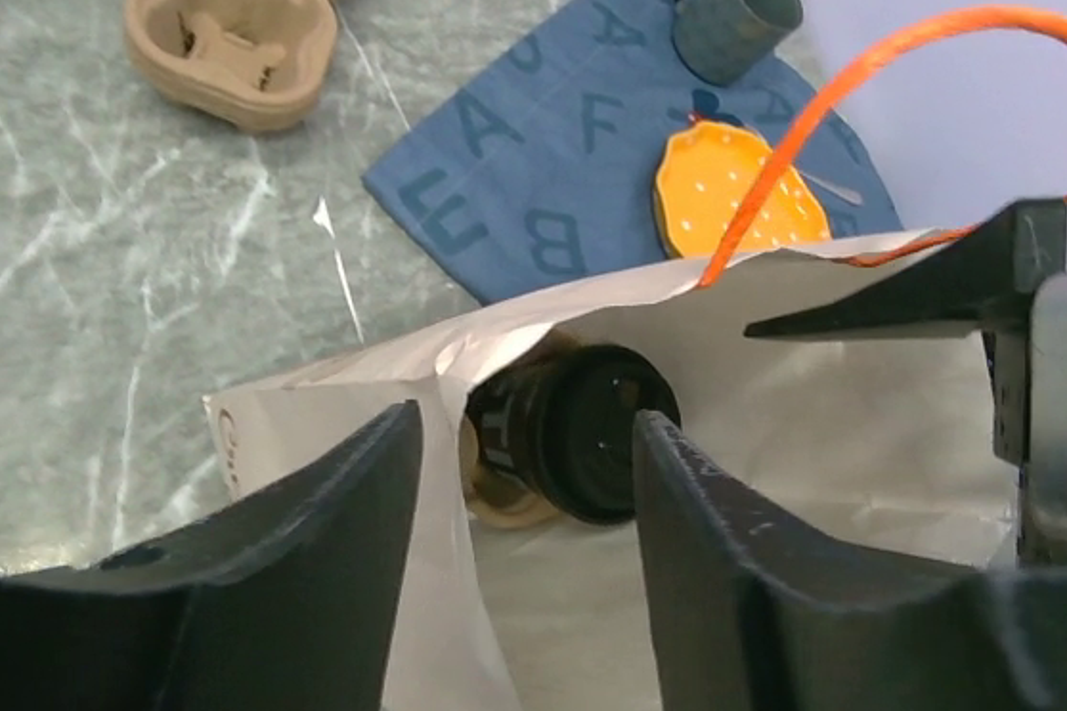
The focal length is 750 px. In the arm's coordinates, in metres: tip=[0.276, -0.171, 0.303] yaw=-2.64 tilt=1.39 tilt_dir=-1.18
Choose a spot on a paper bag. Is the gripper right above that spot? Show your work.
Paper bag: pixel (846, 457)
Spot straight below the gripper: (264, 595)
Error right in the image ≈ 0.197 m
Error up in the image ≈ 0.048 m
Image right, in the arm's axes = (cos(yaw), sin(yaw)) = (cos(-2.64), sin(-2.64)) = (-0.877, -0.481)
Image up, in the arm's axes = (-sin(yaw), cos(yaw)) = (0.481, -0.877)
Move = error right × image right + error up × image up = 0.197 × (-0.877, -0.481) + 0.048 × (0.481, -0.877) = (-0.150, -0.137) m
New position = tip + move = (0.276, -0.171) + (-0.150, -0.137) = (0.126, -0.308) m
Length of the move = √((-0.150)² + (-0.137)²) = 0.203 m
Lined up (within 0.02 m)? 0.203 ≥ 0.02, so no
